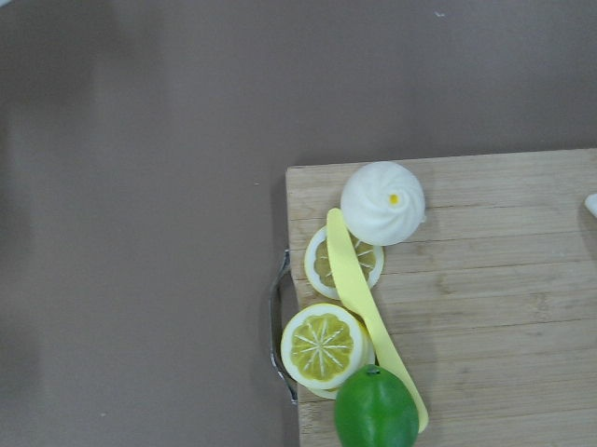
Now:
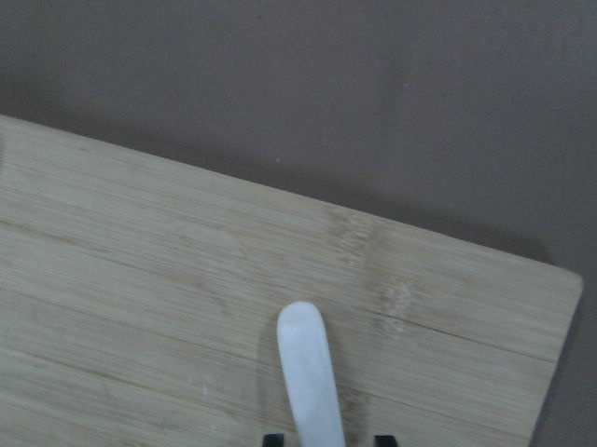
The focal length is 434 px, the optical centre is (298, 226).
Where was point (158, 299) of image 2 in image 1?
[526, 218]
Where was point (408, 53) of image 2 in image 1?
[585, 70]
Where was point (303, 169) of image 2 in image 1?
[559, 138]
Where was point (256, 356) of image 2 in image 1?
[578, 229]
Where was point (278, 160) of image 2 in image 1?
[546, 138]
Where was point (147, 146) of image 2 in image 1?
[484, 152]
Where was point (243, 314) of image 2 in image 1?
[566, 211]
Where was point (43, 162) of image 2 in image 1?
[453, 171]
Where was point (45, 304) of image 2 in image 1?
[474, 239]
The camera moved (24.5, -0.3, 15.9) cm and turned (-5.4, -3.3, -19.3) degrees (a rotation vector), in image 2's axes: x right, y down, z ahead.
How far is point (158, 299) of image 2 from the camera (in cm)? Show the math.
Match in image 1: (526, 218)
Lens distortion: small
Without the rotation = (526, 218) rotated by (5.4, 3.3, 19.3) degrees = (554, 259)
Parallax in x = 554 - 158 = 396 px
Pixels from centre = 554 - 298 = 256 px
Depth = (focal length · move right - pixels from centre · move ahead) / parallax = (434 · 24.5 - 256 · 15.9) / 396 = (10633 - 4070.4) / 396 = 6562.6 / 396 = 16.6 cm
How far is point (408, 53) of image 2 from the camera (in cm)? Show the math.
Match in image 1: (585, 70)
Lens distortion: small
Without the rotation = (585, 70) rotated by (5.4, 3.3, 19.3) degrees = (677, 132)
Parallax in x = 677 - 408 = 269 px
Pixels from centre = 677 - 298 = 379 px
Depth = (focal length · move right - pixels from centre · move ahead) / parallax = (434 · 24.5 - 379 · 15.9) / 269 = (10633 - 6026.1) / 269 = 4606.9 / 269 = 17.1 cm
